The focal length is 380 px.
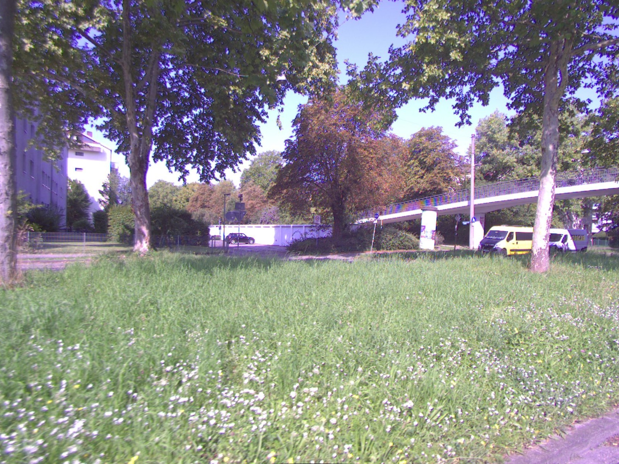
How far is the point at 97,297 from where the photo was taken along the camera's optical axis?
15.2 feet

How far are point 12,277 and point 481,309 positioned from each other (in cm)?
676

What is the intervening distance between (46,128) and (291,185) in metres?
15.0

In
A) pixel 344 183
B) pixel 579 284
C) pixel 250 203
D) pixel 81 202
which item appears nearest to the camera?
pixel 579 284

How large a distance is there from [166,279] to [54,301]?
8.19 feet

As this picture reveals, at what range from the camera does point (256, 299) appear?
5565 mm

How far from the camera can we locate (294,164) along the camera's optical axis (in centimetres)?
2893

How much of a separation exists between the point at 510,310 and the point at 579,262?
10.0 meters

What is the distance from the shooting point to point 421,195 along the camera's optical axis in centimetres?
5332

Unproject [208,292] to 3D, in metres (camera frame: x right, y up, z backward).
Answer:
(-1.60, -0.92, -6.06)

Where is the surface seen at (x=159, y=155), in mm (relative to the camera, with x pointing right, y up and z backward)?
(-9220, 4513, -23573)

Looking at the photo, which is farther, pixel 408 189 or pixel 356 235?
pixel 408 189

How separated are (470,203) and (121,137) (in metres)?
31.6

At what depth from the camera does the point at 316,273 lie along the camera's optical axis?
7512 mm

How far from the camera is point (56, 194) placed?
4861 cm

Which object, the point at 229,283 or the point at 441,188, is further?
the point at 441,188

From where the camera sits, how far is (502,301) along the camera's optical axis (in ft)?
20.4

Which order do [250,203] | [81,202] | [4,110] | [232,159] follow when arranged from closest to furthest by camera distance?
[4,110] < [232,159] < [81,202] < [250,203]

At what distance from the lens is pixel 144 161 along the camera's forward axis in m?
18.6

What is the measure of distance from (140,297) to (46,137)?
20.6 metres

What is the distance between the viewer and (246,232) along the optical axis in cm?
5573

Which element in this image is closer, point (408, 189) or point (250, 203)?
point (408, 189)

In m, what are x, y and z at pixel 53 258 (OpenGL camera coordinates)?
(-11.06, -1.12, -16.66)
